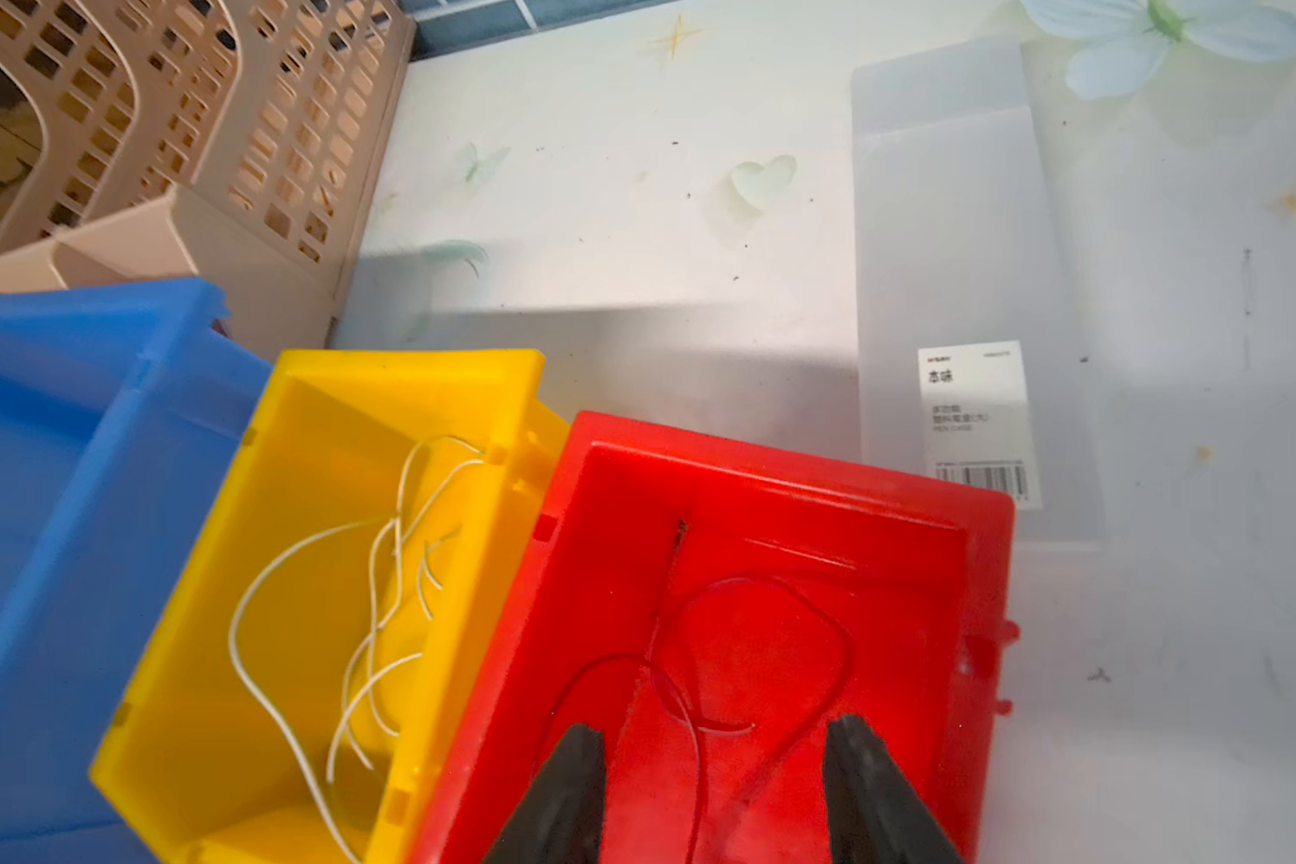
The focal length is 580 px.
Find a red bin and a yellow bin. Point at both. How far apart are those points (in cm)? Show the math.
Red bin: at (746, 594), depth ≈ 21.7 cm
Yellow bin: at (197, 770), depth ≈ 19.9 cm
Difference in the image plane ≈ 19.6 cm
Depth difference = 21.7 - 19.9 = 1.8 cm
Total distance = sqrt(difference in the image plane^2 + depth difference^2) = sqrt(19.6^2 + 1.8^2) = 19.7 cm
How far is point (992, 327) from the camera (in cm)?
21.7
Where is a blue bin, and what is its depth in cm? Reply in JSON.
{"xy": [42, 474], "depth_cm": 27.0}
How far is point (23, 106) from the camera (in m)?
0.365
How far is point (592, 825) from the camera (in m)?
0.093
